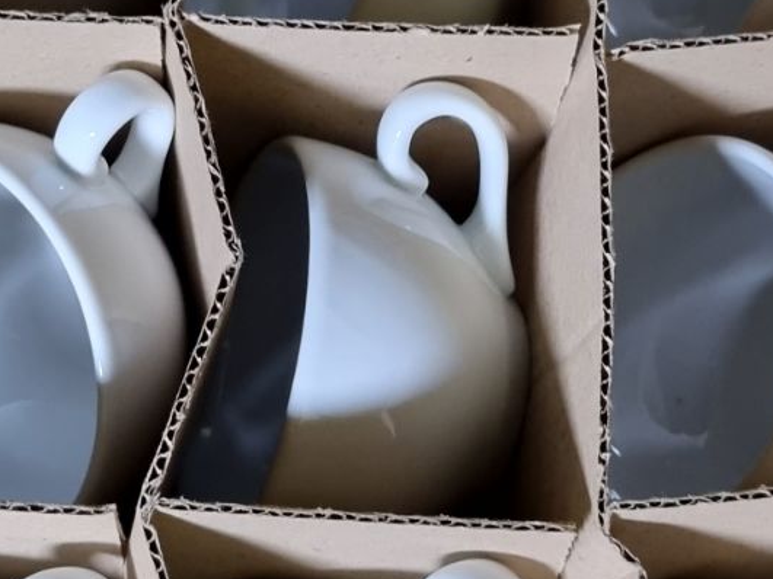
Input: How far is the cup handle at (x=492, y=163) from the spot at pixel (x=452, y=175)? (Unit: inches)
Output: 1.0 inches
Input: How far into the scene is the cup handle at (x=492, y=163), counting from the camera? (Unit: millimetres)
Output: 563 millimetres
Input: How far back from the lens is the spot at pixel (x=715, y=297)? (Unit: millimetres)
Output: 581 millimetres
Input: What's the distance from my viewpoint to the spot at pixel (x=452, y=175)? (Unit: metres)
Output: 0.586 metres
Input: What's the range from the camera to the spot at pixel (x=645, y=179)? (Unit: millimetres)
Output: 583 millimetres
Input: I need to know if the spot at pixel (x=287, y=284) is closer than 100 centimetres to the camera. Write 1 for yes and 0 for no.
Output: 1
